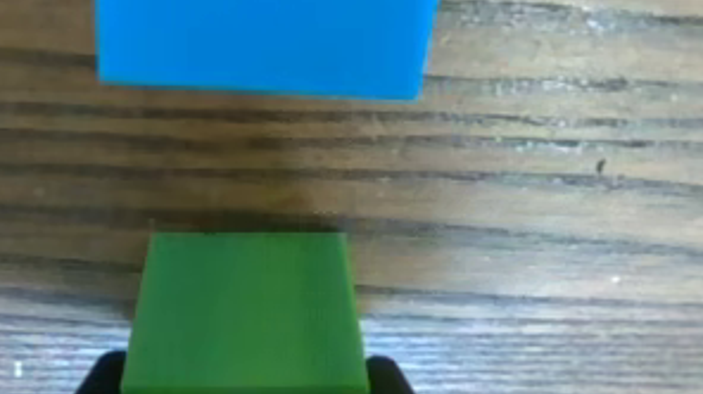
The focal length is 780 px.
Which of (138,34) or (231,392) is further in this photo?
(231,392)

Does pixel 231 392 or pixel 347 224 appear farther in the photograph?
pixel 347 224

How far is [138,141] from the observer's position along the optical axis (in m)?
0.093

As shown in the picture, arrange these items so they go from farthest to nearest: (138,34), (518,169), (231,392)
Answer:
(518,169), (231,392), (138,34)

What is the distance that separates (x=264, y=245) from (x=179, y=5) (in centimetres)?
4.7

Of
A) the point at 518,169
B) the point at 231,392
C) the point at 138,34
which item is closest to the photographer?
the point at 138,34

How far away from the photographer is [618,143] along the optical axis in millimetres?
101

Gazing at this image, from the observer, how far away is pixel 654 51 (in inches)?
3.71

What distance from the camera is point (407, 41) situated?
0.202 ft

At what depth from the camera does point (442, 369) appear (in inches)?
4.71

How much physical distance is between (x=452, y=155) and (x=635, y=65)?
0.024 m

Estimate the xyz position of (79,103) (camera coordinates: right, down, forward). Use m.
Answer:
(-0.032, -0.011, 0.089)

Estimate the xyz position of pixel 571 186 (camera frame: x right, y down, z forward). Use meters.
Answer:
(0.028, -0.002, 0.104)

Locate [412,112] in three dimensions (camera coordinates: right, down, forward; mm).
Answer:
(7, -10, 95)

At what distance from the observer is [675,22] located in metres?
0.093

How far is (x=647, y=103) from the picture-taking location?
9.8cm

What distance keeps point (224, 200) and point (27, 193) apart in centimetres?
2.5

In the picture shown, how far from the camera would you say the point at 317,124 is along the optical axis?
0.095 metres

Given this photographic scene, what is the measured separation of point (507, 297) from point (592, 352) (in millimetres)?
18

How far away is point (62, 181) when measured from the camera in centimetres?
9.5

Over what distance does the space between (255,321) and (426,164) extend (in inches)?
1.15

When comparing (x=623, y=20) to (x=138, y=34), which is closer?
(x=138, y=34)

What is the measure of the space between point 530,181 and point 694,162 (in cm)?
2.1
